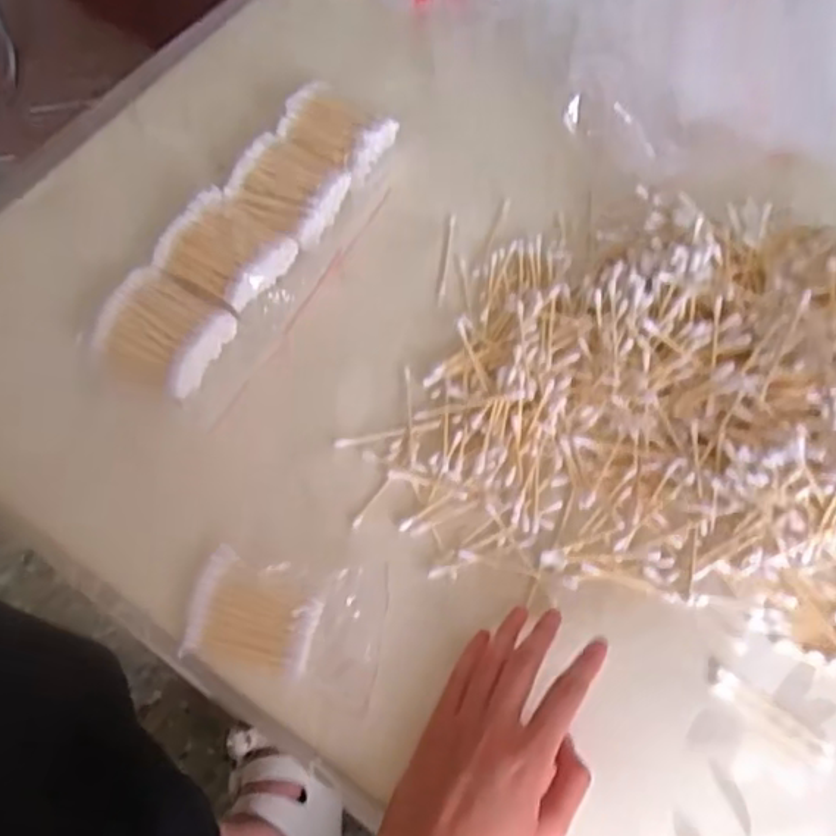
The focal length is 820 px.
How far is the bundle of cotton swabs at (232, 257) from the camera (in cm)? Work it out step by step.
Edges: (175, 220), (271, 287)
Real size ≈ 7.5 cm
Apparent size = √((271 − 175)² + (287 − 220)²) = 117 px
Distance = focal length × real size ÷ apparent size = 820 × 7.5 ÷ 117 = 52.6 cm
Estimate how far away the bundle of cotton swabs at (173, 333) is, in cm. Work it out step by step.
Edges: (110, 296), (220, 356)
Real size ≈ 7.7 cm
Apparent size = √((220 − 110)² + (356 − 296)²) = 125 px
Distance = focal length × real size ÷ apparent size = 820 × 7.7 ÷ 125 = 50.5 cm
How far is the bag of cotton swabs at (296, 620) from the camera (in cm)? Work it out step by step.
Edges: (187, 605), (382, 637)
Real size ≈ 10.6 cm
Apparent size = √((382 − 187)² + (637 − 605)²) = 198 px
Distance = focal length × real size ÷ apparent size = 820 × 10.6 ÷ 198 = 43.9 cm
